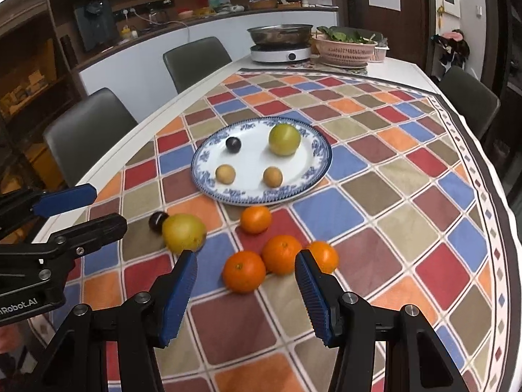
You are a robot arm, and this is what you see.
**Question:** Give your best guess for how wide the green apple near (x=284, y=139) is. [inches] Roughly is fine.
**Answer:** Maybe 2 in.

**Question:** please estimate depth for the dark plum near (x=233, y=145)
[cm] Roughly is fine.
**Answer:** 35 cm.

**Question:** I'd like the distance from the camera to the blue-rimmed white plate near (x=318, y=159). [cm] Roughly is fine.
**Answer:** About 31 cm from the camera.

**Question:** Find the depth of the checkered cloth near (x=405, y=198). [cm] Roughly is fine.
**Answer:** About 25 cm.

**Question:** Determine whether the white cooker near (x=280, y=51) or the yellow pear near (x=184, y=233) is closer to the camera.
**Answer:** The nearer one is the yellow pear.

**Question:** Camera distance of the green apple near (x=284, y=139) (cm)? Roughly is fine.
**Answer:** Its depth is about 31 cm.

